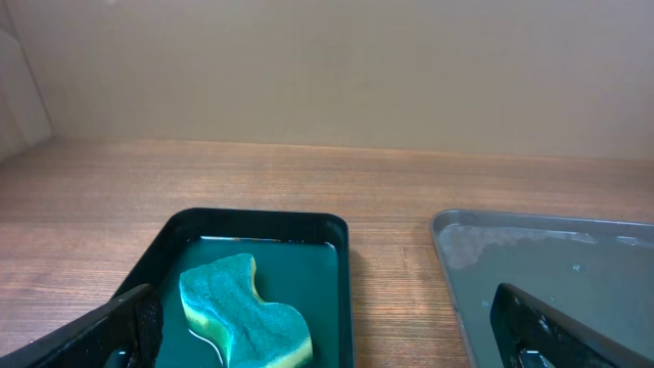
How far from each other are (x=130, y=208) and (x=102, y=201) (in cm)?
4.3

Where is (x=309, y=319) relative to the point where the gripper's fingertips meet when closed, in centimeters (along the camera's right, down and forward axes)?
(-1.5, 8.3, 19.2)

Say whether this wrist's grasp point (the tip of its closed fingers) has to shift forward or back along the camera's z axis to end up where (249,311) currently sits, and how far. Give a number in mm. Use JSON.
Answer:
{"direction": "forward", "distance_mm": 160}

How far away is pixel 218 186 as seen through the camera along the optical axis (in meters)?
0.47

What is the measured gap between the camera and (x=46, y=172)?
489 mm

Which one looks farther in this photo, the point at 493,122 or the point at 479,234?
the point at 493,122

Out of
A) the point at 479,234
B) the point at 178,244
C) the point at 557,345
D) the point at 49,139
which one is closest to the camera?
the point at 557,345

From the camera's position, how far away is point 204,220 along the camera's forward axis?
362 millimetres

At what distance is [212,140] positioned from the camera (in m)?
0.61

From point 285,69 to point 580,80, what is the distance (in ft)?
1.60

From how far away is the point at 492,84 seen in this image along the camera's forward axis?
1.806 ft

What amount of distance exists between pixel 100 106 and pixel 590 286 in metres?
0.76

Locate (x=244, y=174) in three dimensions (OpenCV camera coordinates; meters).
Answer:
(-0.127, -0.016, 0.511)

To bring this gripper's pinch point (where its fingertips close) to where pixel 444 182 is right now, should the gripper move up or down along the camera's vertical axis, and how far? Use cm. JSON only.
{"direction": "up", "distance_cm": 3.8}

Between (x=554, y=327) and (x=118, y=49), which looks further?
(x=118, y=49)

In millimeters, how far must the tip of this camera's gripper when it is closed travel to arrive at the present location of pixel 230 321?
180

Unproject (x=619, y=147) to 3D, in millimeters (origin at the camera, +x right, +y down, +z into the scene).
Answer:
(541, -69, 607)

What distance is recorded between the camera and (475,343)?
27.4 centimetres

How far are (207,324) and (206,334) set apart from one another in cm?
1.3

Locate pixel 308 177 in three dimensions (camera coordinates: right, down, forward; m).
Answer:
(-0.030, -0.012, 0.509)

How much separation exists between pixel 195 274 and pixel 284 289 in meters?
0.08

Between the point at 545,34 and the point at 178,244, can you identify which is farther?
the point at 545,34

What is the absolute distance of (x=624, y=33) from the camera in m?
0.50

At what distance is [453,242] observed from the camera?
385 mm

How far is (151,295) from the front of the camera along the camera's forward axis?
0.296ft

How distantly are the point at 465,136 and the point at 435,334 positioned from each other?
41.7cm

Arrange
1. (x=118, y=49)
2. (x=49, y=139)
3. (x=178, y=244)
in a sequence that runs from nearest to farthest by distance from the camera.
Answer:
(x=178, y=244), (x=118, y=49), (x=49, y=139)
